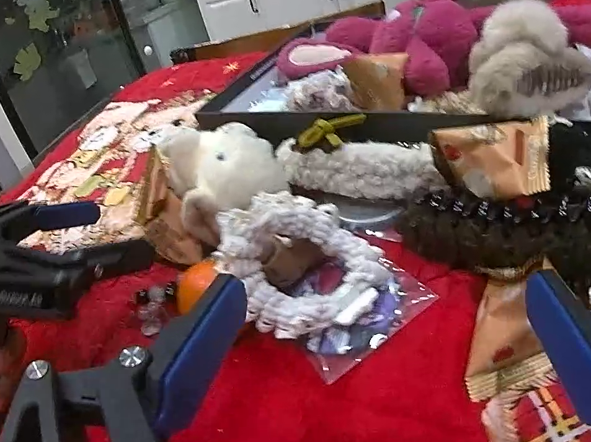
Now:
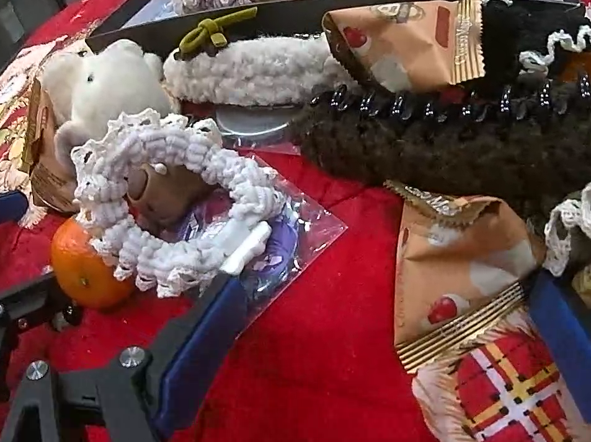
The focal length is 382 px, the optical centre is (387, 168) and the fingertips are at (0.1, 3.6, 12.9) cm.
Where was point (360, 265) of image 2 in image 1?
[447, 326]
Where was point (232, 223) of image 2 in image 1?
[347, 286]
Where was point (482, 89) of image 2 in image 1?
[546, 196]
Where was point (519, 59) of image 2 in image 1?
[576, 173]
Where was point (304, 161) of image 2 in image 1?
[402, 246]
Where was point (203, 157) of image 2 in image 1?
[325, 234]
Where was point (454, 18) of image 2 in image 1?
[527, 139]
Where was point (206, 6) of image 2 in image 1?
[317, 106]
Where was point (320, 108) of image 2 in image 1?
[424, 207]
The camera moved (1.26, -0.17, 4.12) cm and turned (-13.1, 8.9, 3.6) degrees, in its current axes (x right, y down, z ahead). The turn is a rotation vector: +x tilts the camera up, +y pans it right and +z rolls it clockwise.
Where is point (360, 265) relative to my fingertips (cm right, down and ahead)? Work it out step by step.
Same point in image 1: (447, 326)
Lens distortion: too large to triangulate
Depth by eye ≈ 12.2 cm
Right of the camera = (x - centre x) × depth / focal length = (360 - 387) × 12.2 / 382 = -0.9 cm
Down from the camera = (y - centre y) × depth / focal length = (265 - 168) × 12.2 / 382 = 3.1 cm
Offset = (right, down, depth) - fingertips = (-0.9, 3.1, 12.2) - (0.1, 3.6, 12.9) = (-1.0, -0.5, -0.7) cm
Between the fingers? yes
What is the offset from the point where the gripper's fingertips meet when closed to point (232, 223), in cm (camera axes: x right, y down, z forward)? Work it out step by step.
Same point in image 1: (347, 286)
Lens distortion: too large to triangulate
Depth by eye ≈ 11.7 cm
Right of the camera ≈ -5.1 cm
Down from the camera ≈ 1.8 cm
Offset = (right, down, depth) - fingertips = (-5.1, 1.8, 11.7) - (0.1, 3.6, 12.9) = (-5.2, -1.8, -1.2) cm
Between the fingers? no
